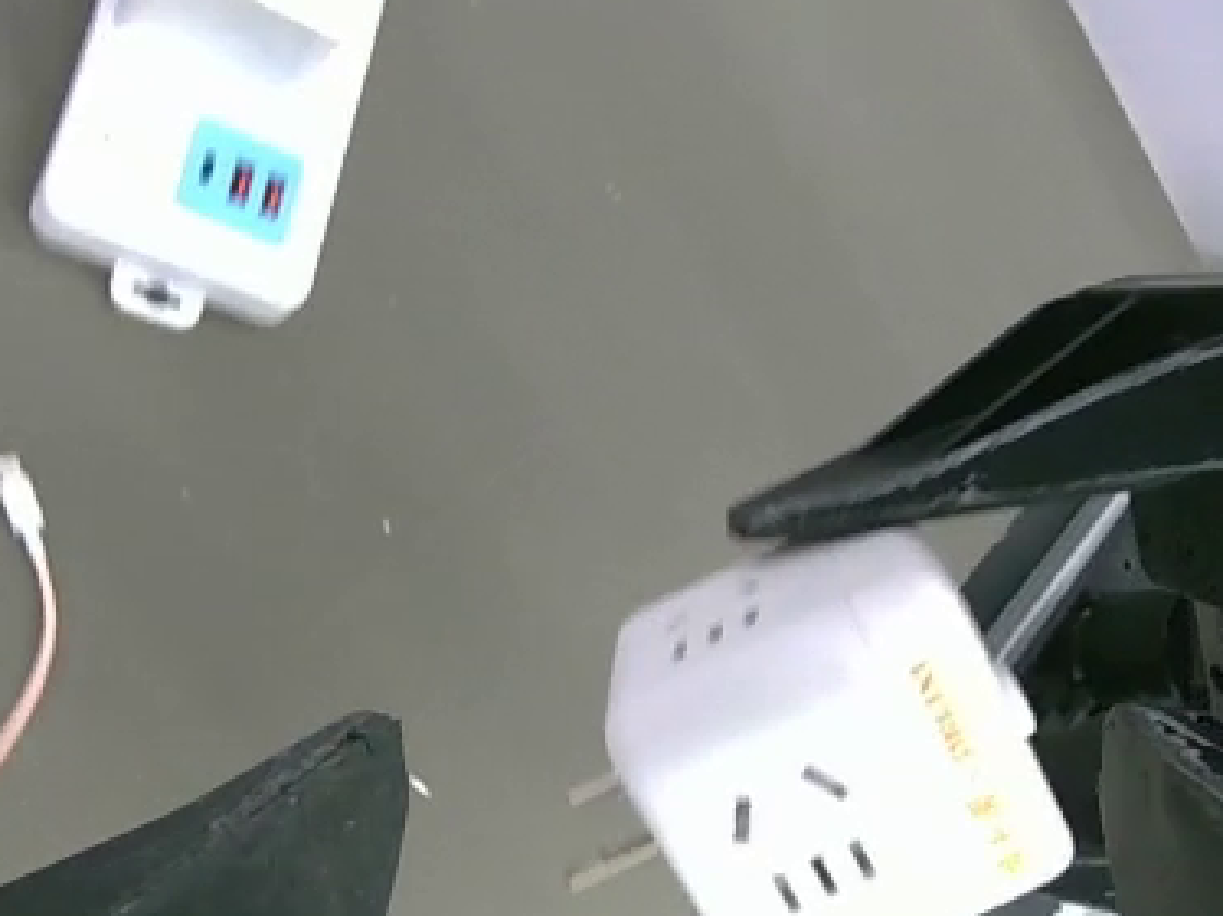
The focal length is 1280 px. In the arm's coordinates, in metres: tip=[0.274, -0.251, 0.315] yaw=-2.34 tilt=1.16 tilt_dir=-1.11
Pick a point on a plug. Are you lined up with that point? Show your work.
Plug: at (822, 754)
Going straight down, the gripper lands at: (164, 776)
Gap right in the picture ≈ 0.030 m
Gap up in the picture ≈ -0.001 m
Picture right, in the arm's axes = (cos(yaw), sin(yaw)) = (cos(-2.34), sin(-2.34)) = (-0.696, -0.718)
Picture up, in the arm's axes = (-sin(yaw), cos(yaw)) = (0.718, -0.696)
Move = gap right · picture right + gap up · picture up = 0.030 · (-0.696, -0.718) + (-0.001) · (0.718, -0.696) = (-0.022, -0.021) m
Target = tip + move = (0.274, -0.251) + (-0.022, -0.021) = (0.252, -0.272) m
Length of the move = √((-0.022)² + (-0.021)²) = 0.030 m
Lined up (within 0.02 m)? 0.030 ≥ 0.02, so no
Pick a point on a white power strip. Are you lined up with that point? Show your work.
White power strip: at (204, 132)
Going straight down, the gripper lands at: (164, 776)
Gap right in the picture ≈ -0.011 m, ignoring height (the point only appears right of the landing spot because of the viewpoint)
Gap up in the picture ≈ 0.193 m
Picture right, in the arm's axes = (cos(yaw), sin(yaw)) = (cos(-2.34), sin(-2.34)) = (-0.696, -0.718)
Picture up, in the arm's axes = (-sin(yaw), cos(yaw)) = (0.718, -0.696)
Move = gap right · picture right + gap up · picture up = -0.011 · (-0.696, -0.718) + 0.193 · (0.718, -0.696) = (0.146, -0.126) m
Target = tip + move = (0.274, -0.251) + (0.146, -0.126) = (0.420, -0.377) m
Length of the move = √(0.146² + (-0.126)²) = 0.193 m
Lined up (within 0.02 m)? 0.193 ≥ 0.02, so no
